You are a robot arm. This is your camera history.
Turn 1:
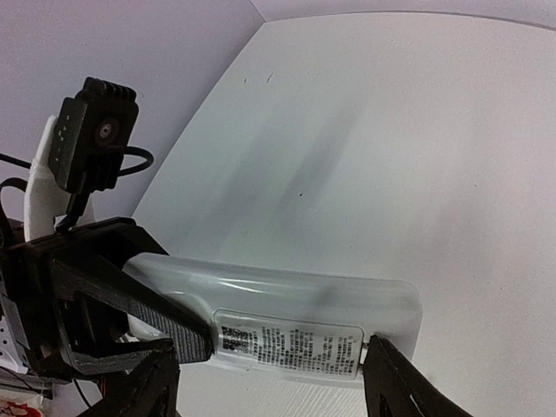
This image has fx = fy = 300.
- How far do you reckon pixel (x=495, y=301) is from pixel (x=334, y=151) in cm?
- around 25.1 cm
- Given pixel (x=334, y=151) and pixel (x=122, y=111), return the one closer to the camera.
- pixel (x=122, y=111)
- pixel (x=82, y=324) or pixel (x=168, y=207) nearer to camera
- pixel (x=82, y=324)
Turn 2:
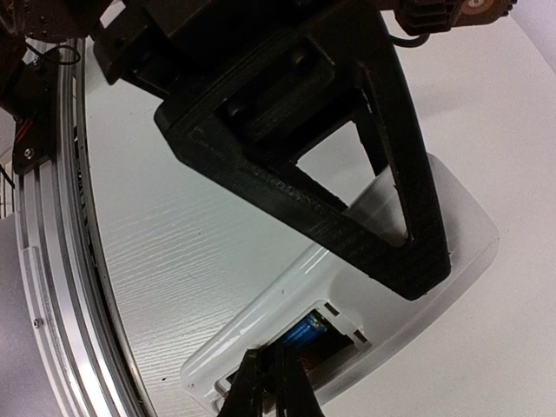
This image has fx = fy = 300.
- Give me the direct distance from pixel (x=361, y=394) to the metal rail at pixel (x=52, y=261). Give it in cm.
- around 33.6 cm
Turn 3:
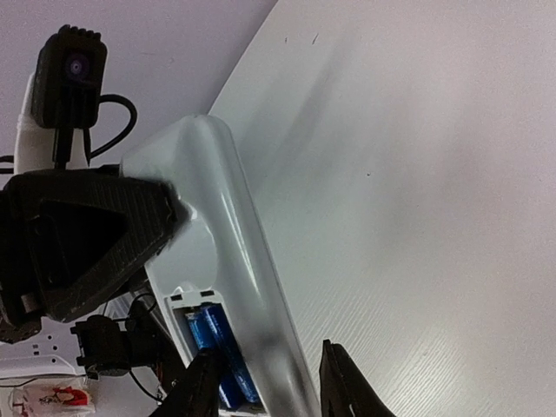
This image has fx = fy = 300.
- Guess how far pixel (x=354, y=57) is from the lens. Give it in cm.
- around 38.4 cm
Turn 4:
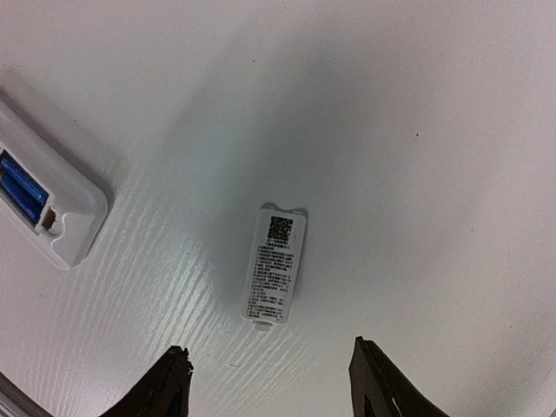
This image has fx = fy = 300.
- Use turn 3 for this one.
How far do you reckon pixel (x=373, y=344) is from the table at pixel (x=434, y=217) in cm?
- around 15.0 cm
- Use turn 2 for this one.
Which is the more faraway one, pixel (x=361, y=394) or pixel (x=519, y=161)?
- pixel (x=519, y=161)
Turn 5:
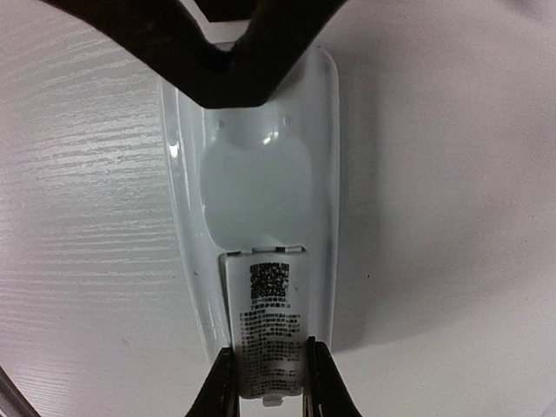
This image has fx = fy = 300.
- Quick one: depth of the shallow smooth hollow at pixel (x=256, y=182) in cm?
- around 7.6 cm
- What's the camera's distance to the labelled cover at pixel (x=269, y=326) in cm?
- around 8.5 cm
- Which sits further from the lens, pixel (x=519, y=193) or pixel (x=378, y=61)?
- pixel (x=519, y=193)
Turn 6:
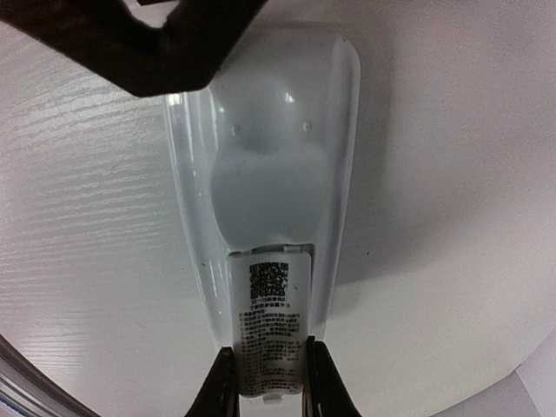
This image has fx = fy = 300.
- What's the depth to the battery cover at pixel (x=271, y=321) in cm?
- around 8.4 cm
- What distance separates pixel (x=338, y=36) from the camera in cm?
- around 7.2 cm
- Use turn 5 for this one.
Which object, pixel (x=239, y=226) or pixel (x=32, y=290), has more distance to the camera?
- pixel (x=32, y=290)
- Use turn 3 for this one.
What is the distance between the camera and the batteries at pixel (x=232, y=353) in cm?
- around 8.9 cm
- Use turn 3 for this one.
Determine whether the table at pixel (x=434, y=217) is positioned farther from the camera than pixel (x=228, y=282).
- yes
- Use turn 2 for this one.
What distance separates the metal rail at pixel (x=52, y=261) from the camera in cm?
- around 25.7 cm
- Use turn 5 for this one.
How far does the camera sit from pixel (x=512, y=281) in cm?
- around 13.4 cm
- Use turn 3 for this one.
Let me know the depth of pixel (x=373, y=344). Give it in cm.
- around 28.7 cm
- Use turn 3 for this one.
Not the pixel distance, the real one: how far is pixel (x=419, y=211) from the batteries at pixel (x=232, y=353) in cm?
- around 27.0 cm
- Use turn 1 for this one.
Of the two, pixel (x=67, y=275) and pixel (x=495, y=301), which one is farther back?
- pixel (x=495, y=301)
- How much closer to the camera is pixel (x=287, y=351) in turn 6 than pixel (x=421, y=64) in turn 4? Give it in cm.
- 5.5 cm
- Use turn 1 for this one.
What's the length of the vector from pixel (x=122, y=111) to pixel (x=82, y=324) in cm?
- around 10.4 cm
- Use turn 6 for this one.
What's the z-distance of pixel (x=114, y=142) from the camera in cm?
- around 7.9 cm
